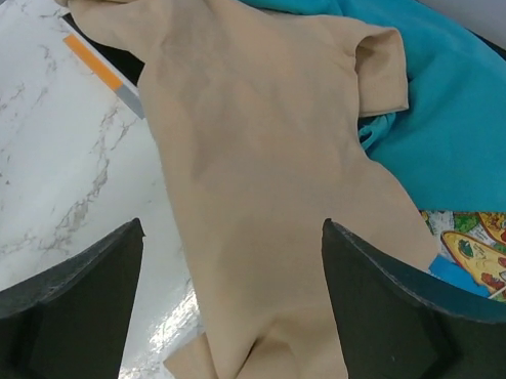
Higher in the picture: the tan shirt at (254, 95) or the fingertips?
the tan shirt at (254, 95)
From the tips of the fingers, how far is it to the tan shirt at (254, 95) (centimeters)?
around 11.7 cm
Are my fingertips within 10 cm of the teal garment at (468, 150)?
no
